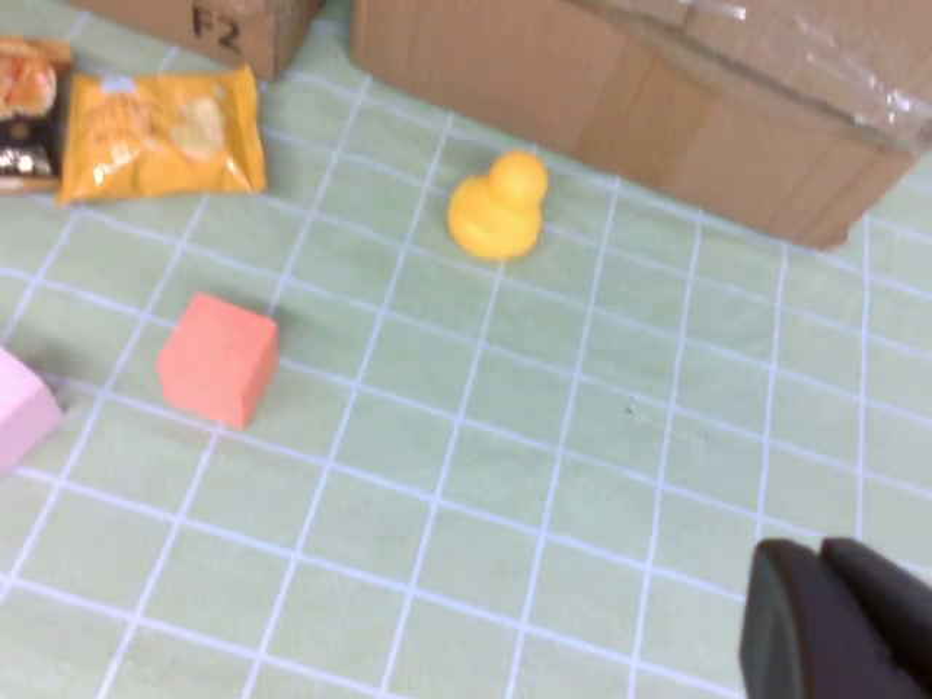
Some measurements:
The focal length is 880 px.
Prompt: What's the depth of the orange pack at (162,136) in this frame? Reply in plain English.
Response: In camera coordinates, the orange pack at (162,136) has a depth of 40.0 cm.

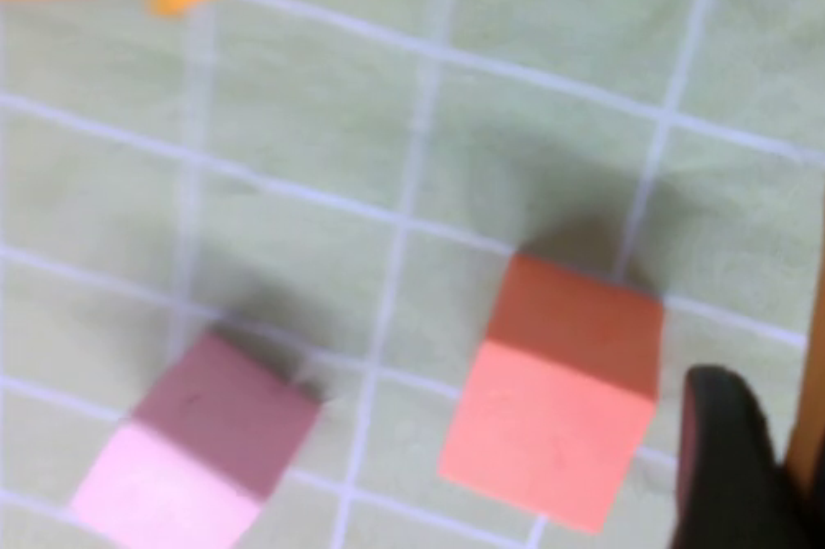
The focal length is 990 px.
Prompt: What's the depth of the orange cube in this frame? Reply in plain English.
Response: In camera coordinates, the orange cube has a depth of 18.1 cm.

